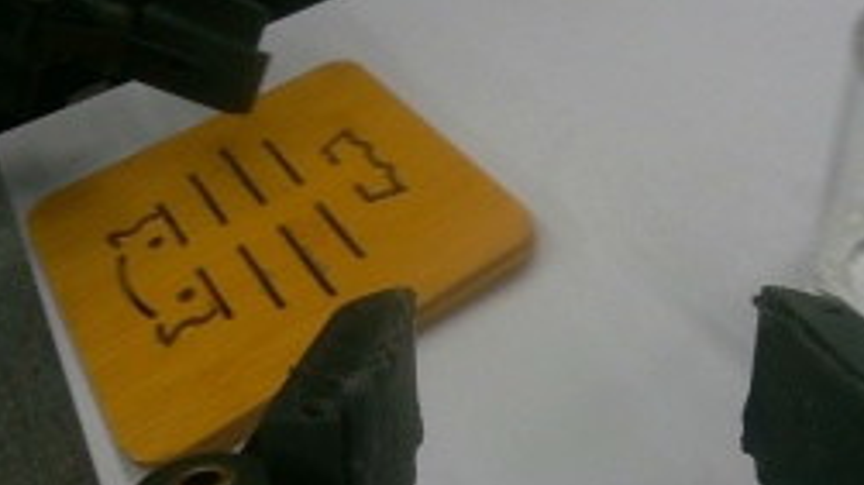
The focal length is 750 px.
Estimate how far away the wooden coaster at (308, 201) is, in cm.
24.6
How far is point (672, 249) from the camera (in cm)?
24.6
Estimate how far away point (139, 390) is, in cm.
22.2
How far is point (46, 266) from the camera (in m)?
0.261
